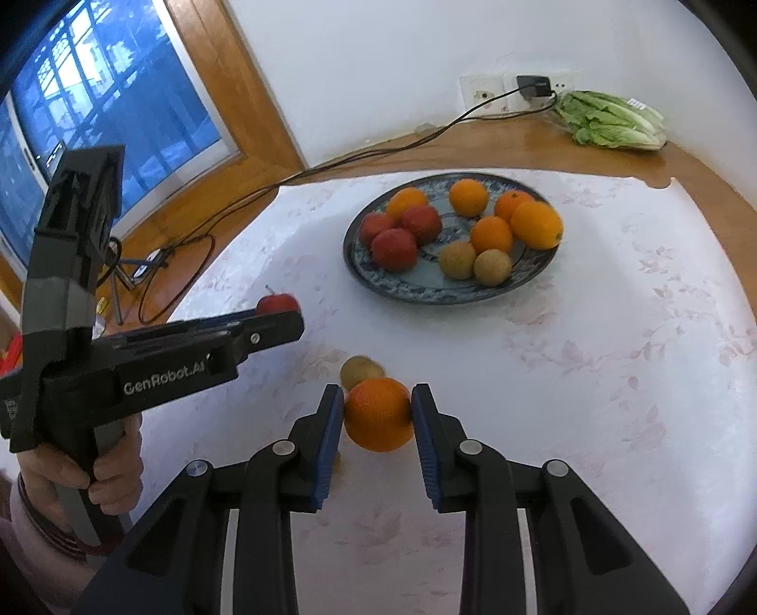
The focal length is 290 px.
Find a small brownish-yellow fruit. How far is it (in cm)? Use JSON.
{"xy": [357, 372], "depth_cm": 15.8}
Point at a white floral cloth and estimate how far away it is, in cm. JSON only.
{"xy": [591, 378], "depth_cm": 12.8}
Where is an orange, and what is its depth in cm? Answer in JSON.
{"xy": [378, 414], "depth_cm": 11.6}
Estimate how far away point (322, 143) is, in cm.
47.2
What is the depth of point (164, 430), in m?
0.196
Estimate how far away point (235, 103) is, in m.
0.364
